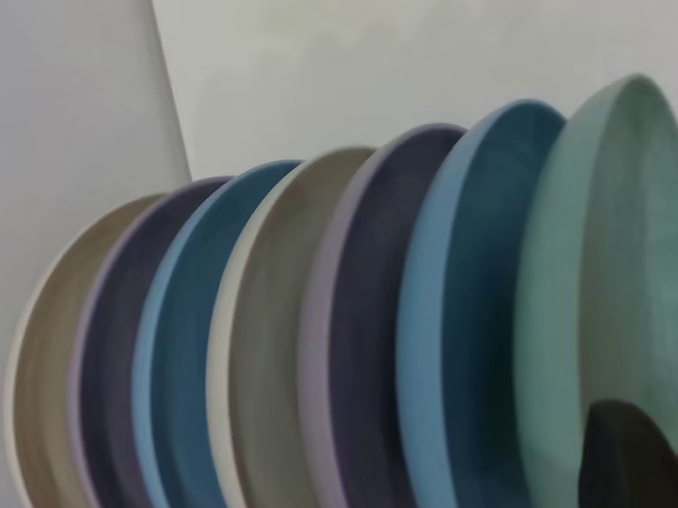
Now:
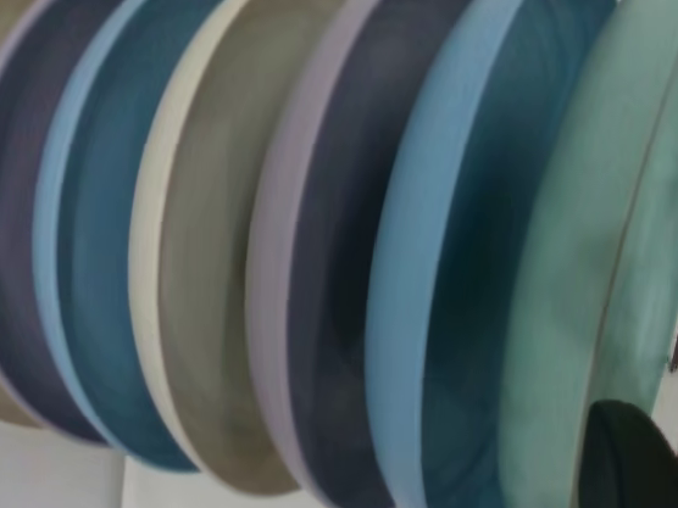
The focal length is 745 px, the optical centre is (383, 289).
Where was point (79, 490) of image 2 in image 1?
out of view
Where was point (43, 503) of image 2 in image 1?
out of view
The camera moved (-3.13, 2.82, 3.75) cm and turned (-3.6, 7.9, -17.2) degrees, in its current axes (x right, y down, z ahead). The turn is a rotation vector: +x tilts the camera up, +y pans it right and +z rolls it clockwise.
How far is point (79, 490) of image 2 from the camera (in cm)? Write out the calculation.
Match in image 1: out of view, so can't triangulate
Depth by eye ≈ 60.2 cm
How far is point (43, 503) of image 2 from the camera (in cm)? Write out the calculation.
Match in image 1: out of view, so can't triangulate
Depth by eye ≈ 59.3 cm
